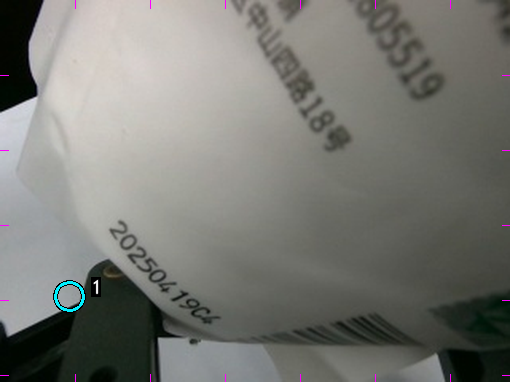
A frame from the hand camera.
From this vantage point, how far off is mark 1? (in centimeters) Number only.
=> 16.5
